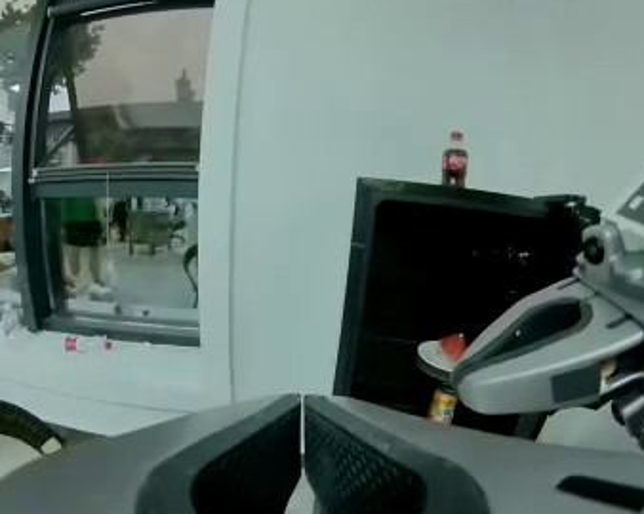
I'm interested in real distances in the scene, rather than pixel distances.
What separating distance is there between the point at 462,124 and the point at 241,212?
70.4 centimetres

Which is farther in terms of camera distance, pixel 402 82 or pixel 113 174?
pixel 113 174

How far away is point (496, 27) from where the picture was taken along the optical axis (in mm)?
747

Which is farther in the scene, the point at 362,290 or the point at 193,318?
the point at 193,318

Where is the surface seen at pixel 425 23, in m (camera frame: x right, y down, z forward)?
(0.330, -0.713, 0.723)

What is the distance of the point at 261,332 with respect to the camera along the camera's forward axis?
81.8 cm

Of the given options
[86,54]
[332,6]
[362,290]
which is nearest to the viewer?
[362,290]

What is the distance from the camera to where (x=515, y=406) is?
0.409 ft

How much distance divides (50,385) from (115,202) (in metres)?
0.77

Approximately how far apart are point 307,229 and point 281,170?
0.578 ft

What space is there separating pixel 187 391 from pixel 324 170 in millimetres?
807

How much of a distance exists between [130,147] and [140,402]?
96.4 cm

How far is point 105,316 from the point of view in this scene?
1111 mm

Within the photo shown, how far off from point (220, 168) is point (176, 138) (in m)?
0.46

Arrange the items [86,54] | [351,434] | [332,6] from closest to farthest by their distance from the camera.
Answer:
[351,434] → [332,6] → [86,54]

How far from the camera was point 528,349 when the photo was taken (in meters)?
0.14

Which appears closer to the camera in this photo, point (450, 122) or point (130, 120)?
point (450, 122)

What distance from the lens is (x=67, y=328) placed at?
96.9 cm

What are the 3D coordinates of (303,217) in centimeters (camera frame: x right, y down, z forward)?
(-4.9, -10.7, 77.7)

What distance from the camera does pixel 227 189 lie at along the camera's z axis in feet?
2.35

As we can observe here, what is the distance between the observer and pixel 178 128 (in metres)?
0.97

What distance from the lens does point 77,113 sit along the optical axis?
2.880 feet

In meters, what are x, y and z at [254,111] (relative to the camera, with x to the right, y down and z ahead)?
(-0.176, -0.393, 0.708)
